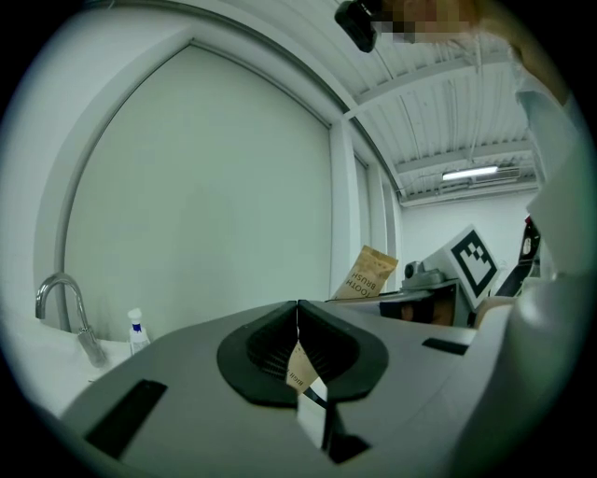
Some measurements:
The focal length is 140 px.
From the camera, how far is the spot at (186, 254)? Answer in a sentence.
The distance between the lens and the spot at (186, 254) is 48.7 centimeters.
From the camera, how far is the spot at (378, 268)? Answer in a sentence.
The distance between the lens and the spot at (378, 268) is 14.7 centimeters.
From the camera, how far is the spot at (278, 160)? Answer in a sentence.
The distance between the lens and the spot at (278, 160) is 88.0 centimeters.
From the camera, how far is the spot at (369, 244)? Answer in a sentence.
The distance between the lens and the spot at (369, 244) is 187.7 centimeters.
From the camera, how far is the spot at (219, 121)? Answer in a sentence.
The distance between the lens and the spot at (219, 121) is 60.3 centimeters.
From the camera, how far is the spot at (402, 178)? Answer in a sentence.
The distance between the lens and the spot at (402, 178) is 279.8 centimeters.
